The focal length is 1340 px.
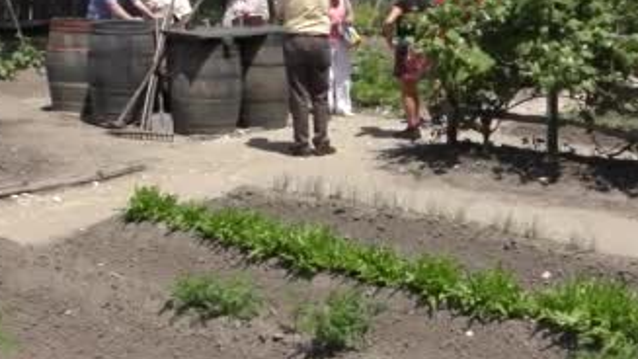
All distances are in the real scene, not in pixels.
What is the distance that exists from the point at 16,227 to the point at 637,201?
13.8 ft

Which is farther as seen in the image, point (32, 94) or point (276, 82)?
point (32, 94)

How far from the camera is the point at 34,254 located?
756 cm

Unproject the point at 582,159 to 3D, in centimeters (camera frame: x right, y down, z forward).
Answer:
(199, -15, 1009)

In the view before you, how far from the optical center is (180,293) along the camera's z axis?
6630mm

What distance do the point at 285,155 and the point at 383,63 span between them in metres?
4.95

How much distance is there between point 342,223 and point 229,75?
4.63m

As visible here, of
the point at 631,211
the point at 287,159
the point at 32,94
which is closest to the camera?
the point at 631,211

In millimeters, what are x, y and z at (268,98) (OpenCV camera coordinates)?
(-482, -770, 12755)

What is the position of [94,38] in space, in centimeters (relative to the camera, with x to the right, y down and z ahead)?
(-212, -134, 1272)

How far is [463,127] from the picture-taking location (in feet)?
34.8

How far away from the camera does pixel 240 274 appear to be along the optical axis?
7250 mm

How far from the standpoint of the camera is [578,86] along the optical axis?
971 cm

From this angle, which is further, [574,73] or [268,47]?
[268,47]

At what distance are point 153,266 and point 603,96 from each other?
3991mm

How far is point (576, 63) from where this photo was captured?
9567mm

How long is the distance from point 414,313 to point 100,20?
291 inches

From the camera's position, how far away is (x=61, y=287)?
6.99 metres

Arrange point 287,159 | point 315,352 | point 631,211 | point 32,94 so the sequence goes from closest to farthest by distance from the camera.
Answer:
point 315,352, point 631,211, point 287,159, point 32,94

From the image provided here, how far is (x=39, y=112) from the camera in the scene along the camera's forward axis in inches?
553

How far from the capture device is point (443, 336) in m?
6.29

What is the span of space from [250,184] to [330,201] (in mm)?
1619
